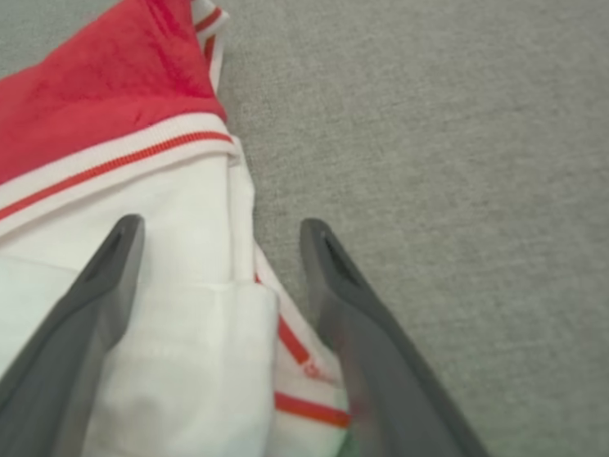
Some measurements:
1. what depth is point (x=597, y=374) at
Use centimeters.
roughly 10.1 cm
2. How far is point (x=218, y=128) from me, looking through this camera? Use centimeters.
roughly 12.3 cm
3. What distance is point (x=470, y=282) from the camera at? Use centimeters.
roughly 11.0 cm
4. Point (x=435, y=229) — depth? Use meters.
roughly 0.117 m
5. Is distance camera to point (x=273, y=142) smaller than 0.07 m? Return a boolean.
false
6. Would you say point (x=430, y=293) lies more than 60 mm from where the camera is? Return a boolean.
true
